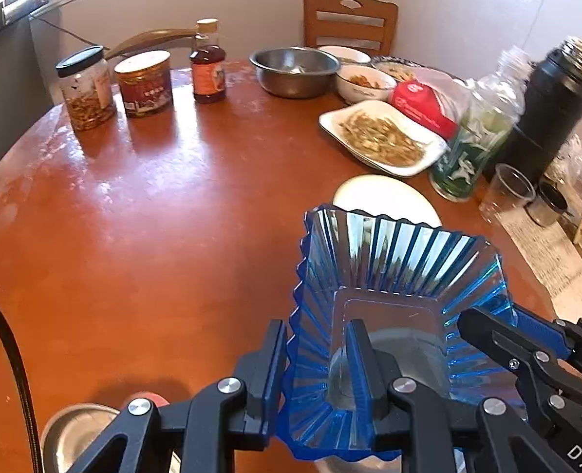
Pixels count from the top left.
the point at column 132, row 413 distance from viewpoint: 0.063m
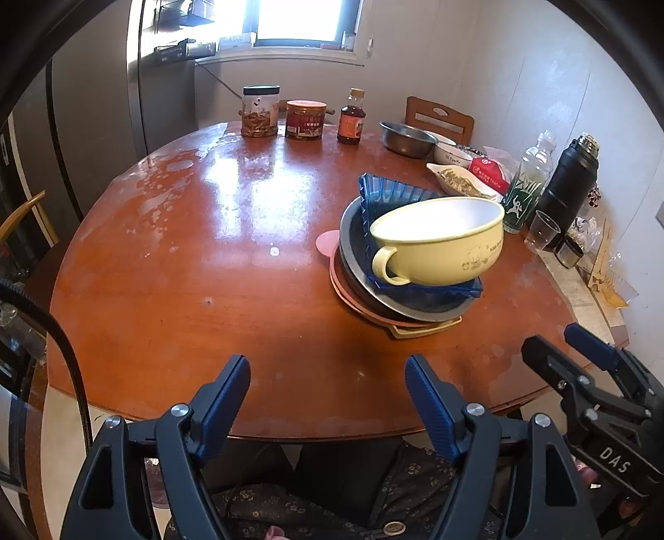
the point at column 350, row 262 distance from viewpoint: 0.200m
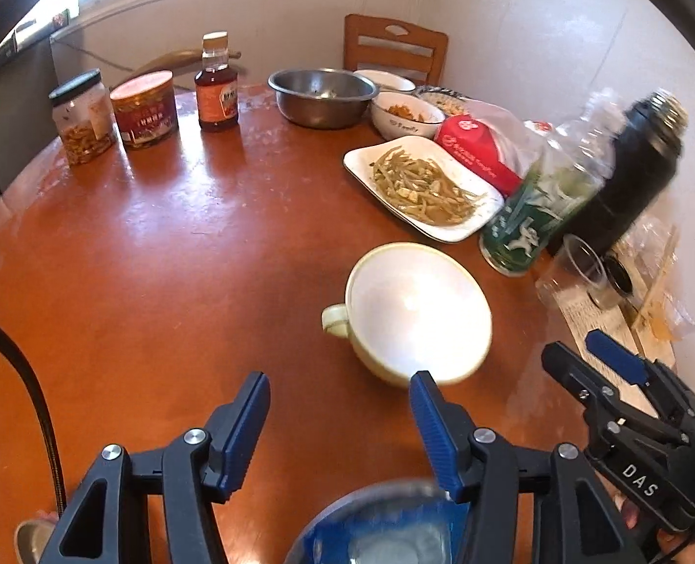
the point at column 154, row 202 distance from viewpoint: 0.281m
